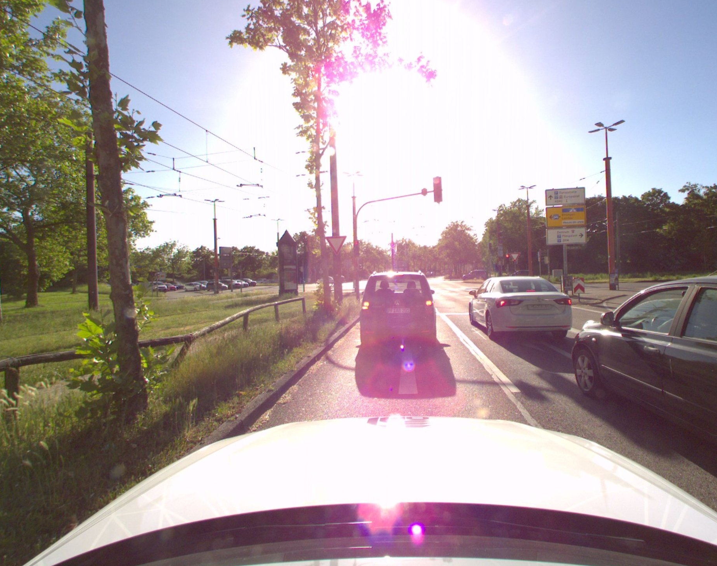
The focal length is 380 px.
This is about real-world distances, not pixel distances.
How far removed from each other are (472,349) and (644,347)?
416 cm

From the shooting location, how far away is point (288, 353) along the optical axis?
22.9ft

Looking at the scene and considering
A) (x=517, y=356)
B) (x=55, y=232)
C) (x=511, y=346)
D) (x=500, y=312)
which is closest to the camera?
(x=517, y=356)

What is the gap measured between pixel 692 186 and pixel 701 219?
587cm

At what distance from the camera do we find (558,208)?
2104 cm

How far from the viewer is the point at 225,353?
5.45m

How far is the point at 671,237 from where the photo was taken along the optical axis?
5879 cm

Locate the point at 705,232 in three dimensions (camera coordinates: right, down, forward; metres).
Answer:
(52.90, -7.57, 52.80)

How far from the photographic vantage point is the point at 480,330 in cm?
1008

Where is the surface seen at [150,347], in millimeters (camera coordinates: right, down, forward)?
(-2049, 636, 4012)

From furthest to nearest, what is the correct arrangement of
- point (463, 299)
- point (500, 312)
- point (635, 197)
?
point (635, 197) > point (463, 299) > point (500, 312)

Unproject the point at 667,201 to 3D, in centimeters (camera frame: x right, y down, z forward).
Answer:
(5235, -1364, 5926)

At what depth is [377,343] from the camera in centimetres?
859

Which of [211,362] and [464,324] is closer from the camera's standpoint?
[211,362]

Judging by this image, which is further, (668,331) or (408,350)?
(408,350)

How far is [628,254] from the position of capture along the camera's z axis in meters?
58.9

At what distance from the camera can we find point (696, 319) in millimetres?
3028

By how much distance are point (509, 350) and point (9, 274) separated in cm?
4751

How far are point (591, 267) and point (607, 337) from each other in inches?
2783

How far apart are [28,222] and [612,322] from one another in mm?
36493

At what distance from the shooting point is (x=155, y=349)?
4107 mm

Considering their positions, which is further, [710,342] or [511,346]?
[511,346]

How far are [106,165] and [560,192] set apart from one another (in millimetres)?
22641
